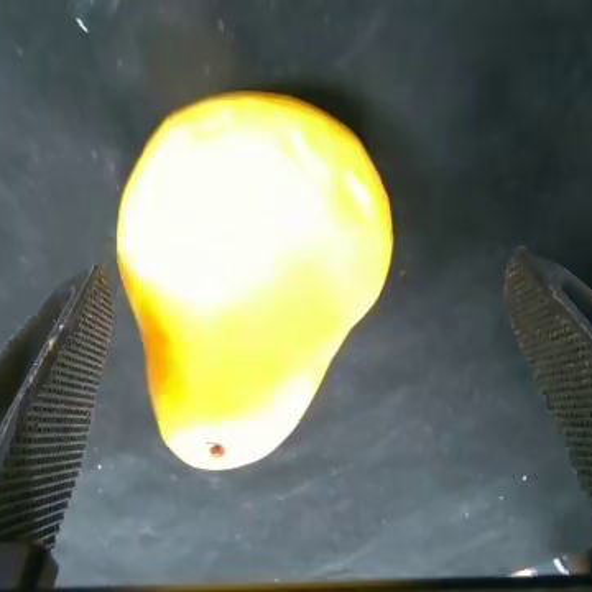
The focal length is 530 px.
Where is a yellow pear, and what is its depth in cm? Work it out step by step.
Position in the image: (254, 216)
Edge pixels: (131, 304), (392, 241)
Span in the image = sqrt((392 - 131)**2 + (304 - 241)**2) = 268 px
Physical span ~ 6.1 cm
Depth = focal length * physical span / span in the image = 530 * 6.1 / 268 = 12.1 cm
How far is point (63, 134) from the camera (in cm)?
15.0
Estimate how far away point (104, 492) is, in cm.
26.1
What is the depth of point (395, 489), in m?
0.251
